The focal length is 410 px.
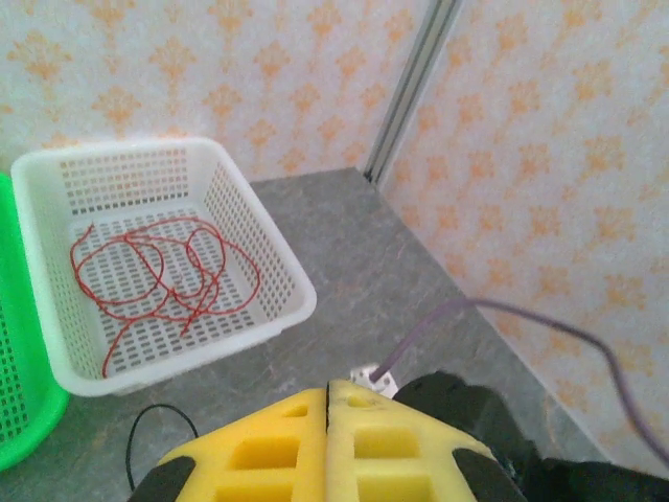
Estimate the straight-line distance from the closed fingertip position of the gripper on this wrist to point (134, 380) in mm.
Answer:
326

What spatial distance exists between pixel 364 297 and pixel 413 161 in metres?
0.329

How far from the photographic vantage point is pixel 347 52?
653 mm

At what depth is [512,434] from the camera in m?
0.236

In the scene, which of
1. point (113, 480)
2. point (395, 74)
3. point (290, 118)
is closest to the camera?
point (113, 480)

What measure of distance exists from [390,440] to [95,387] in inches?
14.04

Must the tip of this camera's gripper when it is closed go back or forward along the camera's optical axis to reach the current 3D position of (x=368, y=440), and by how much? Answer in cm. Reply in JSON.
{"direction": "back", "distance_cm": 2.3}

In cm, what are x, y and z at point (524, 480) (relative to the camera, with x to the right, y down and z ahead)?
(11.2, 13.2, 23.5)

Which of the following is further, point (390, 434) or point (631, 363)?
point (631, 363)

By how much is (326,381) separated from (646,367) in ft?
1.415

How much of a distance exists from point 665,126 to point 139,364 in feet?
2.191

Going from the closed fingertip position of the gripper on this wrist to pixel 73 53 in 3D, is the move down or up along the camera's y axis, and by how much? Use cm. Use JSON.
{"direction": "up", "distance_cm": 26.0}

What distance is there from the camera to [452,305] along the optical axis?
66.4 centimetres

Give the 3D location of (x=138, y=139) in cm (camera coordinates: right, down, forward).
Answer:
(-27.0, -15.9, 57.8)

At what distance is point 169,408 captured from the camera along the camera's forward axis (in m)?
0.451

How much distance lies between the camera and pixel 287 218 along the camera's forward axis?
708mm

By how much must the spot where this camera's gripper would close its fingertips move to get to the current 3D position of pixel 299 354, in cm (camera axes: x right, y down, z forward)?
(-4.0, 9.9, 44.5)

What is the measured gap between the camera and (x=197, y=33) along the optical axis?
0.517 metres

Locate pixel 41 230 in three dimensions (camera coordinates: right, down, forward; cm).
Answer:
(-32.3, -2.4, 45.7)

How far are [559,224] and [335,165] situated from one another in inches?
16.79

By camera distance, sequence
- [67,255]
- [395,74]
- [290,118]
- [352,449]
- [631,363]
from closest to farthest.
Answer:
1. [352,449]
2. [67,255]
3. [631,363]
4. [290,118]
5. [395,74]

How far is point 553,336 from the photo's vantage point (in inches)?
25.56

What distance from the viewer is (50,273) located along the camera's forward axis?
16.60 inches

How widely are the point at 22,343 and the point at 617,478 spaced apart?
21.46 inches

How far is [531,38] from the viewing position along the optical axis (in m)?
0.575

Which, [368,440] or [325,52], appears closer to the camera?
[368,440]

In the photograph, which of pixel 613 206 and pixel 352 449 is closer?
pixel 352 449
